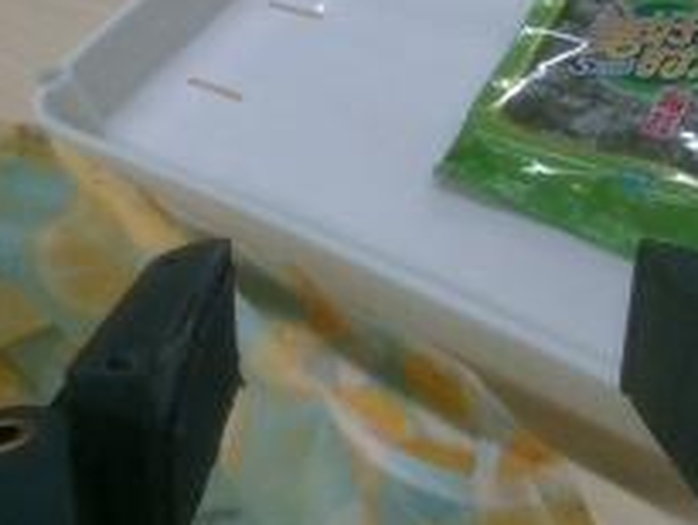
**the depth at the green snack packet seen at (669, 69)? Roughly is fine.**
266 mm

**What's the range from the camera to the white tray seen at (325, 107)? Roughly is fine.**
328 mm

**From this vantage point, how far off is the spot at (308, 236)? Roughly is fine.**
242 mm

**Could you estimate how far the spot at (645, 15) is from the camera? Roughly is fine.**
277 mm

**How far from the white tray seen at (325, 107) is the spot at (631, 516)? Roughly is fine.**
205 mm

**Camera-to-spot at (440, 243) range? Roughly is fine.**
276 mm

